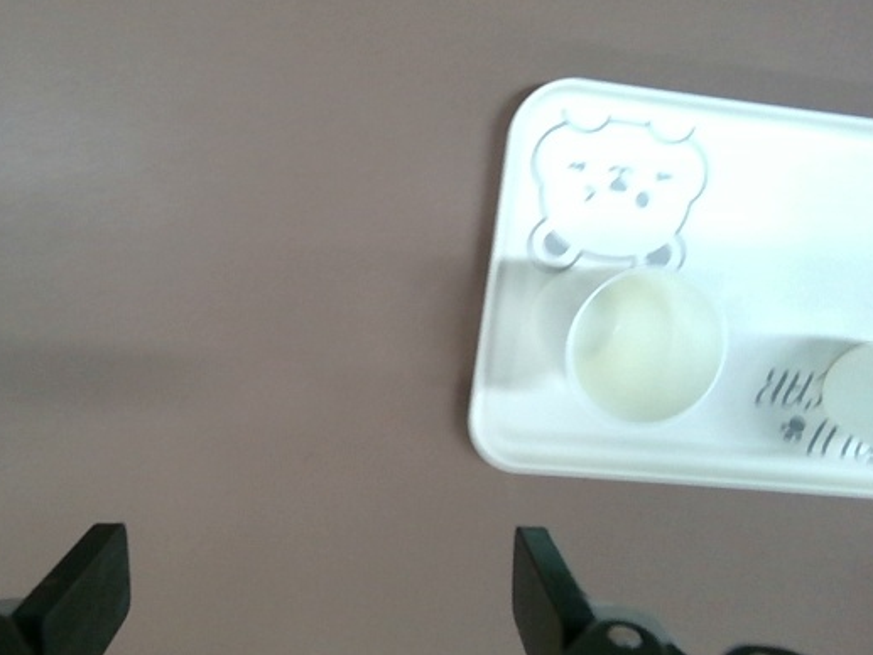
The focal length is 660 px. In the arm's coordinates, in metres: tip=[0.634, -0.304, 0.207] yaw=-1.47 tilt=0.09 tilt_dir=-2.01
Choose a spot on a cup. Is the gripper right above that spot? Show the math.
Cup: at (644, 345)
Spot straight below the gripper: (315, 375)
Error right in the picture: about 0.186 m
Error up in the picture: about 0.012 m
Picture right, in the arm's axes = (cos(yaw), sin(yaw)) = (cos(-1.47), sin(-1.47)) = (0.101, -0.995)
Picture up, in the arm's axes = (-sin(yaw), cos(yaw)) = (0.995, 0.101)
Move = error right * picture right + error up * picture up = 0.186 * (0.101, -0.995) + 0.012 * (0.995, 0.101) = (0.031, -0.184) m
Target = tip + move = (0.634, -0.304) + (0.031, -0.184) = (0.665, -0.488) m
Length of the move = sqrt(0.031^2 + (-0.184)^2) = 0.187 m
Lined up (within 0.02 m)? 0.187 >= 0.02, so no
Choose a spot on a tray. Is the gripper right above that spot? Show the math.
Tray: at (759, 198)
Spot straight below the gripper: (315, 375)
Error right in the picture: about 0.255 m
Error up in the picture: about 0.094 m
Picture right, in the arm's axes = (cos(yaw), sin(yaw)) = (cos(-1.47), sin(-1.47)) = (0.101, -0.995)
Picture up, in the arm's axes = (-sin(yaw), cos(yaw)) = (0.995, 0.101)
Move = error right * picture right + error up * picture up = 0.255 * (0.101, -0.995) + 0.094 * (0.995, 0.101) = (0.119, -0.244) m
Target = tip + move = (0.634, -0.304) + (0.119, -0.244) = (0.753, -0.548) m
Length of the move = sqrt(0.119^2 + (-0.244)^2) = 0.271 m
Lined up (within 0.02 m)? 0.271 >= 0.02, so no
